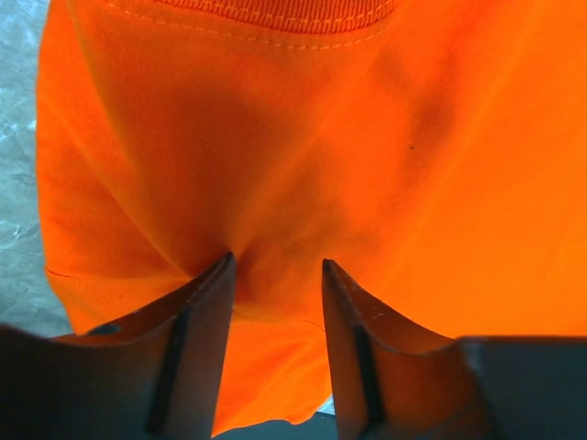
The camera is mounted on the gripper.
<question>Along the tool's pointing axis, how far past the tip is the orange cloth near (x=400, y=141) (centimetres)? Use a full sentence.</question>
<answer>The fingertips would come level with the orange cloth near (x=400, y=141) after a forward move of 3 cm.</answer>
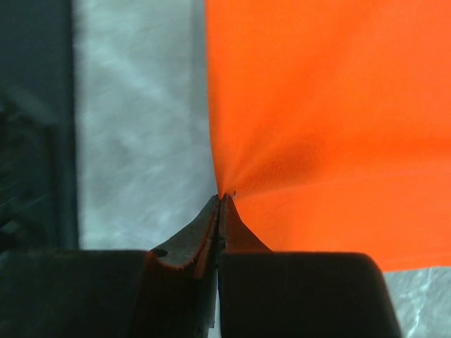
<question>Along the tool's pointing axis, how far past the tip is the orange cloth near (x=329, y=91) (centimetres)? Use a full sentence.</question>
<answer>The fingertips would come level with the orange cloth near (x=329, y=91) after a forward move of 5 cm.</answer>
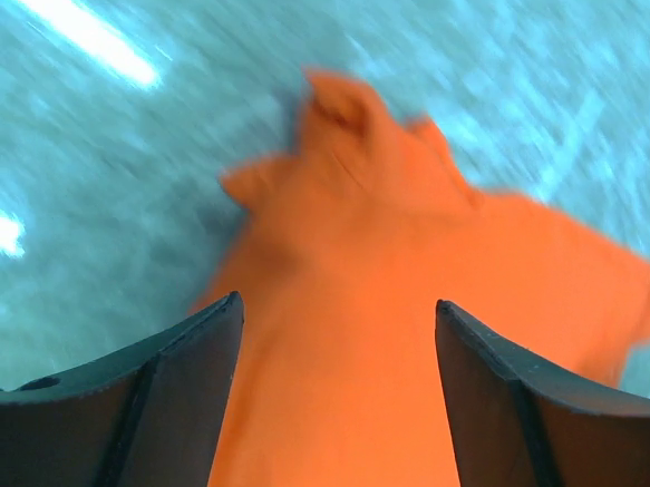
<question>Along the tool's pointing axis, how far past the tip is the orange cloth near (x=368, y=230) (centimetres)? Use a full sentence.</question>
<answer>The fingertips would come level with the orange cloth near (x=368, y=230) after a forward move of 10 cm.</answer>
